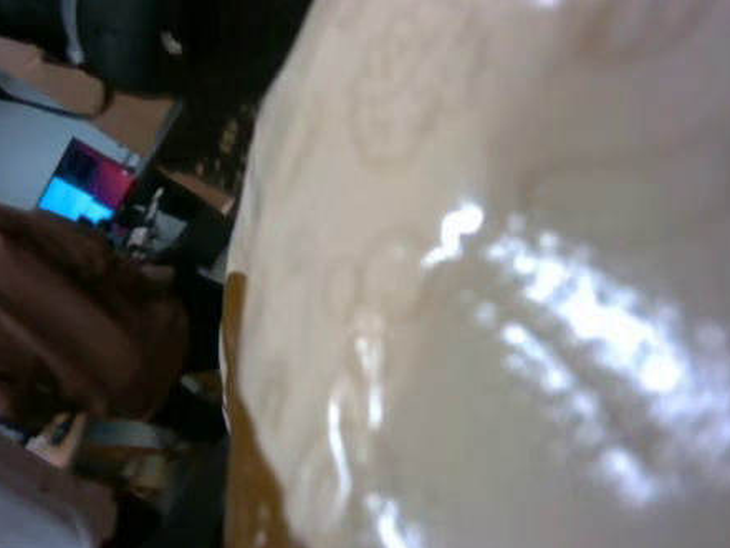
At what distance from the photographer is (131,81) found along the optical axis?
186 millimetres

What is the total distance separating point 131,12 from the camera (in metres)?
0.178

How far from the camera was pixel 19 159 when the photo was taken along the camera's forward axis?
276.2cm

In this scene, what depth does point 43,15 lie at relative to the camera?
0.708 feet

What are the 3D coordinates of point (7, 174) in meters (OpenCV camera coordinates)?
(-1.922, -0.534, 2.758)

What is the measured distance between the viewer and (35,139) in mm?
2766

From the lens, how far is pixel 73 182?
284.7cm

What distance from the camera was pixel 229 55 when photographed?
7.49 inches

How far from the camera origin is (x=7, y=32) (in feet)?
0.742

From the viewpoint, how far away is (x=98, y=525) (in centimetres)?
41.0

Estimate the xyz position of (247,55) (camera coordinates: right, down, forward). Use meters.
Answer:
(-0.043, -0.080, 0.192)

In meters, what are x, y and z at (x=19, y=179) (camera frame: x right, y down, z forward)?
(-1.873, -0.511, 2.783)
